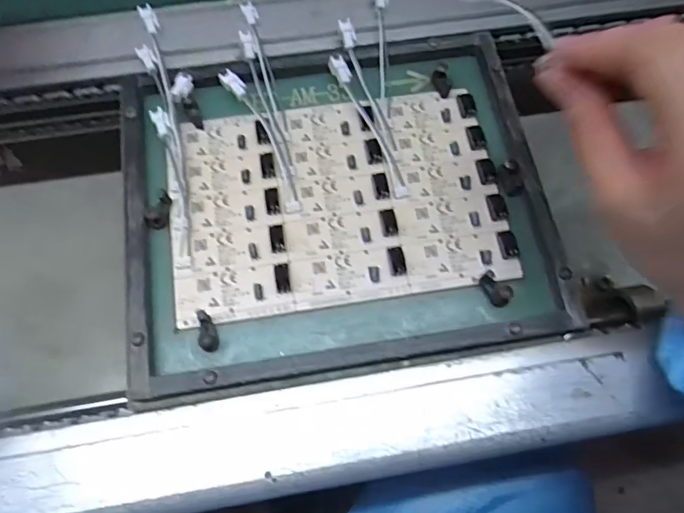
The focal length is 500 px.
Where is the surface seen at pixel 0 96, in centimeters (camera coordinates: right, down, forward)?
(-21.8, -10.2, 31.4)

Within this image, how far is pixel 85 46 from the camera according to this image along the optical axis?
1.089 feet

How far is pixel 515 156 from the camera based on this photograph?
0.298m

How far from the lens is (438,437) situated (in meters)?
0.246

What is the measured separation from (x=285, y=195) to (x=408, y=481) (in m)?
0.314

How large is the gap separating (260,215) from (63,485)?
6.55 inches

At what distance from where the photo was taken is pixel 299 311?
0.905 feet

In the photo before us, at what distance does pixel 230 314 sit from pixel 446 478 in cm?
29.2

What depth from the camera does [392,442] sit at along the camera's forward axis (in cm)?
24.4

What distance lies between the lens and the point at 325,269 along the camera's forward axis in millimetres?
283

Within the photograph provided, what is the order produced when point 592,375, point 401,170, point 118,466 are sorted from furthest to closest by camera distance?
point 401,170 > point 592,375 > point 118,466

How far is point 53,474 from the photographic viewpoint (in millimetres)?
232

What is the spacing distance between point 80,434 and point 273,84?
0.226 metres

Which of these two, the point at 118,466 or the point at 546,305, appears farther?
the point at 546,305

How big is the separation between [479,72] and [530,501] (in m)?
0.358

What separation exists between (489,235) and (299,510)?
1.892 feet

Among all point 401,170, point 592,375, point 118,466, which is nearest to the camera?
point 118,466

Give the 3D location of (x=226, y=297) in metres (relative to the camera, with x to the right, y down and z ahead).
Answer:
(-0.064, 0.023, 0.275)

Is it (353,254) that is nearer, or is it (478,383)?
(478,383)

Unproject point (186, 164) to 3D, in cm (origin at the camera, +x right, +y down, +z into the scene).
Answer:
(-9.4, -5.6, 29.9)

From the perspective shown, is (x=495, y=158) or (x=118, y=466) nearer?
(x=118, y=466)

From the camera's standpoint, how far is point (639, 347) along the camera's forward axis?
0.261 meters

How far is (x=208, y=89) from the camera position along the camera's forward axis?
31.3cm
